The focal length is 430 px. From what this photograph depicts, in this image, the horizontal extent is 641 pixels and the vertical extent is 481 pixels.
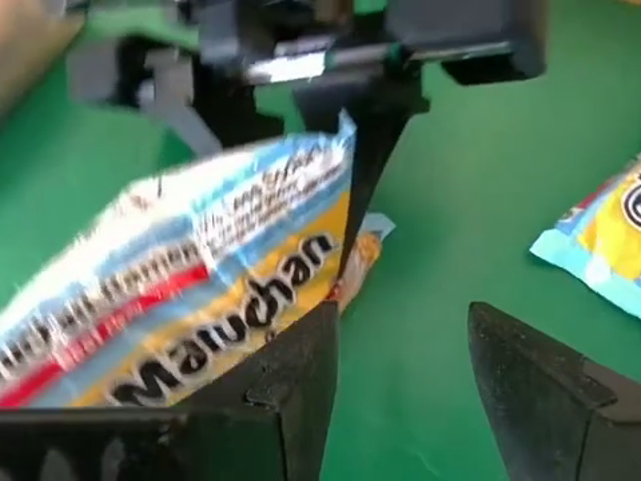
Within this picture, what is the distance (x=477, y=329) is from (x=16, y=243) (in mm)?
215

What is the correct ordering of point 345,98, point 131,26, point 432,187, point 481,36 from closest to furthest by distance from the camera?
point 481,36 < point 345,98 < point 432,187 < point 131,26

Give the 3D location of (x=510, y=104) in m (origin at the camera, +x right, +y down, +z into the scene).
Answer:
(0.104, -0.074, 0.227)

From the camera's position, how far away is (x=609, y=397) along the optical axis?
5.6cm

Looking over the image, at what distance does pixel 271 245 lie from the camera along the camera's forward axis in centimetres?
12.0

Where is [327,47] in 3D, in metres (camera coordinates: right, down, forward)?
(0.003, -0.063, 0.142)

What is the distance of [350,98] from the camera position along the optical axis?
14.2 cm

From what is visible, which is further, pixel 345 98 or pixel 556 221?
pixel 556 221

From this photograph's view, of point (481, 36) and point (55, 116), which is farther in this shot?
point (55, 116)

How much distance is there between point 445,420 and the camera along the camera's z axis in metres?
0.172

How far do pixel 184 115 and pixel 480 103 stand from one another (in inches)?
5.96

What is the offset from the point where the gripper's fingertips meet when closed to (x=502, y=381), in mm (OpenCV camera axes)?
(14, 7, -27)

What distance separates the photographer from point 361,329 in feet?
0.618

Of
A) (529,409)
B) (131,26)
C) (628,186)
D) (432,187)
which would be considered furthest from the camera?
(131,26)

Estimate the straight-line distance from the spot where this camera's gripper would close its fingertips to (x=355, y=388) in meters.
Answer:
0.083

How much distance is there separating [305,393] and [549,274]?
0.161 metres

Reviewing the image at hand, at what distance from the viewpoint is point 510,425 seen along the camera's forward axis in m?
0.077

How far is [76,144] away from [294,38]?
145 millimetres

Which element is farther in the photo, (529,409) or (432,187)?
(432,187)

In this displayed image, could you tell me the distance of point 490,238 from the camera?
0.653ft

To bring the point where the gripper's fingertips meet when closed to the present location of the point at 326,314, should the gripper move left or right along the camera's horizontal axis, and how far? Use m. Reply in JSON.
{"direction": "left", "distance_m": 0.020}

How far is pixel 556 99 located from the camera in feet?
0.743

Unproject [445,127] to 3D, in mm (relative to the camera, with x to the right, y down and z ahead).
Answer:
(66, -60, 224)

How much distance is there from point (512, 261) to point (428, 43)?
0.120 metres

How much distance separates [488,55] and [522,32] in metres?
0.012

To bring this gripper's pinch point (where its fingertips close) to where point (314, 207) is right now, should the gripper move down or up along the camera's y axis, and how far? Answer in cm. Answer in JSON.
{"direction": "up", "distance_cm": 3.0}

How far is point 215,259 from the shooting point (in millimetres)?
116
